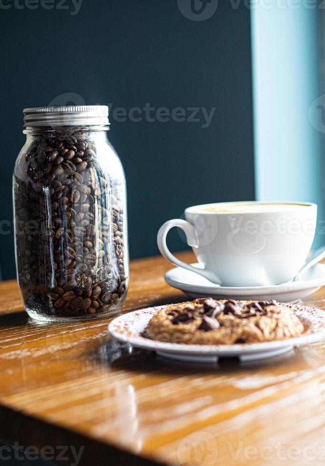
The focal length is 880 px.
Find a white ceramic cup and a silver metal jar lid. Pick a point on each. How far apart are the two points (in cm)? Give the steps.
White ceramic cup: at (245, 241), depth ≈ 74.8 cm
Silver metal jar lid: at (66, 115), depth ≈ 70.9 cm
Offset across the image ≈ 18.0 cm
Depth offset = 74.8 - 70.9 = 3.9 cm
Total distance = √(offset across the image² + depth offset²) = √(18.0² + 3.9²) = 18.4 cm
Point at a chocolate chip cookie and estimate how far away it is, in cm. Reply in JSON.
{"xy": [224, 322], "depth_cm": 60.6}
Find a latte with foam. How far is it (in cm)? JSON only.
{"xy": [249, 208], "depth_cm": 83.5}
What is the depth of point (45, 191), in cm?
70.7
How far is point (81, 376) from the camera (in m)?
0.59
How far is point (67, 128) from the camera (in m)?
0.72
